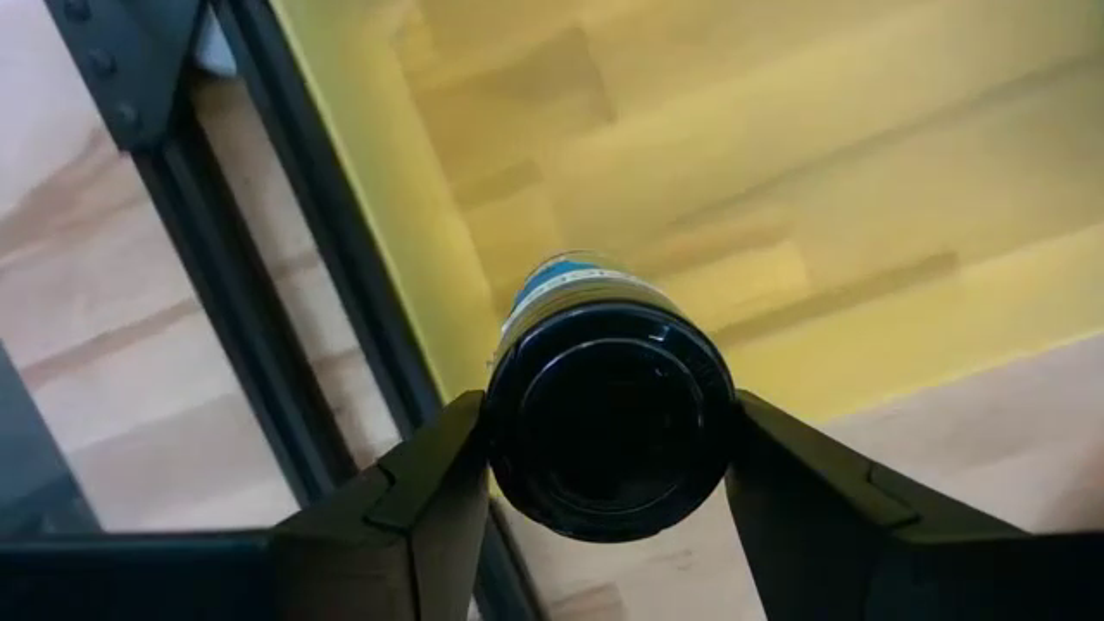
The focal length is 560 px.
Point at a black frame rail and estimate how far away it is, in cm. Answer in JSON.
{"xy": [276, 364], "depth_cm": 22.2}
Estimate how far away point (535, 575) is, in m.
0.246
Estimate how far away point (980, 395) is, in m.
0.214
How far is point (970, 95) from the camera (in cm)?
19.5
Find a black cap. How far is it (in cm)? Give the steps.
Pixel: (608, 414)
Opposite edges: (491, 376), (725, 436)
Span in the image = sqrt((725 - 491)**2 + (436 - 376)**2) = 242 px
Physical span ~ 4.0 cm
Depth = focal length * physical span / span in the image = 560 * 4.0 / 242 = 9.3 cm
